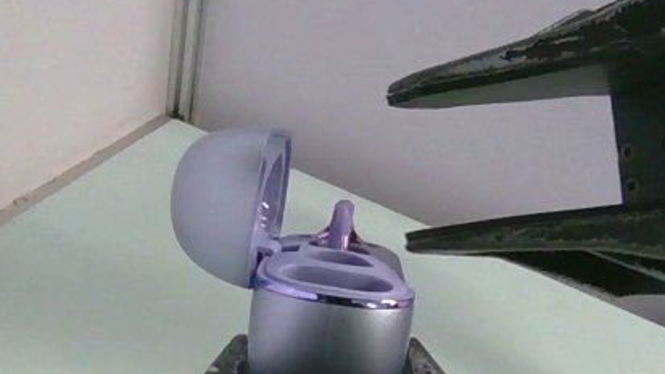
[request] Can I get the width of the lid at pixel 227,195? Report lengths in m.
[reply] about 0.019 metres
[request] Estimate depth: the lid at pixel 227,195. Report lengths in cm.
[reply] about 11.2 centimetres
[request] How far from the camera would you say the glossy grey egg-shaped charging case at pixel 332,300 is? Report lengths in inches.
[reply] about 4.2 inches
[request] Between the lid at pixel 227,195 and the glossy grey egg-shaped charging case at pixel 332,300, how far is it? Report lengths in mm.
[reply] about 24 millimetres
